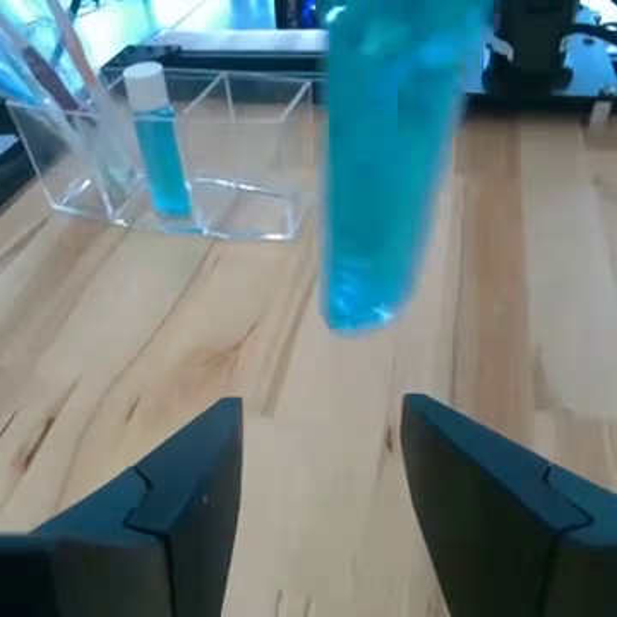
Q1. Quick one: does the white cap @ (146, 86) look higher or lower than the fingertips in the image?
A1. Higher.

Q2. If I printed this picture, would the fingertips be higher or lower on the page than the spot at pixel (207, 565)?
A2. Higher.

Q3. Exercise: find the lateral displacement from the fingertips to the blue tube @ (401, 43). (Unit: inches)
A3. right 0.4

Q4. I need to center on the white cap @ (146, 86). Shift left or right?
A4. left

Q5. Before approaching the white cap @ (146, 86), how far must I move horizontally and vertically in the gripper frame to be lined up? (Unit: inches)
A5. left 3.4, then up 2.7

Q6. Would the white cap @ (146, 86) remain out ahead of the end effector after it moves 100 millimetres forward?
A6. Yes.

